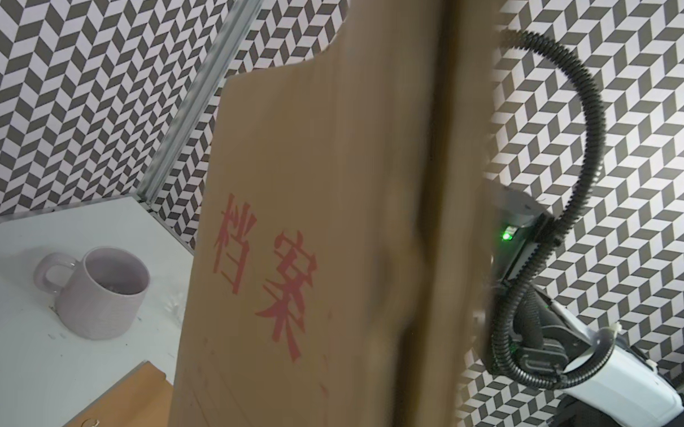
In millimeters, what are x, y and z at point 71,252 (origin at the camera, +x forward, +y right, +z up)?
(563, -433, -61)

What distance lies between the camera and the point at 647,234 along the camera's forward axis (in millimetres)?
678

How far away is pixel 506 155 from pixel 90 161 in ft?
2.365

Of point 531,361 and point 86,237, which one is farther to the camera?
point 86,237

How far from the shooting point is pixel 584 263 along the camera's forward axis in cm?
70.3

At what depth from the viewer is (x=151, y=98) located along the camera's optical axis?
2.184ft

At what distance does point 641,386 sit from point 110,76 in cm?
73.3

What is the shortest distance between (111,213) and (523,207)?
708mm

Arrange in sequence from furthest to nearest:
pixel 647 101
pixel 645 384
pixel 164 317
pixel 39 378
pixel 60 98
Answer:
pixel 647 101, pixel 164 317, pixel 60 98, pixel 39 378, pixel 645 384

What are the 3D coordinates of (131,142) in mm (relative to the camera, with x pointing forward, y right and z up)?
(693, -397, 122)

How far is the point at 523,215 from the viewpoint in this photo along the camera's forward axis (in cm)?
25.1

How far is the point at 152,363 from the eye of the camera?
0.516 meters

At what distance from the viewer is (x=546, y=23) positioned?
651 millimetres

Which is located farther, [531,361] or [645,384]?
[645,384]

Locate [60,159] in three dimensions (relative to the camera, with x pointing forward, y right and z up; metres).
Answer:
(0.575, -0.451, 0.080)

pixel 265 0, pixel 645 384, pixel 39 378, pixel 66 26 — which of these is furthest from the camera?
pixel 265 0

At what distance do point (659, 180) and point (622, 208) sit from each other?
62 mm

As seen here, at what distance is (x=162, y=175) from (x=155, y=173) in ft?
0.051

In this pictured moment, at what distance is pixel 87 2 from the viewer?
0.466 meters

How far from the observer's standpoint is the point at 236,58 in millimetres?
747

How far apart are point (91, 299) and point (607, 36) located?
2.722 ft

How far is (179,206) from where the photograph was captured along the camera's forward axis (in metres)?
0.827

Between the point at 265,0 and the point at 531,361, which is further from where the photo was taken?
the point at 265,0
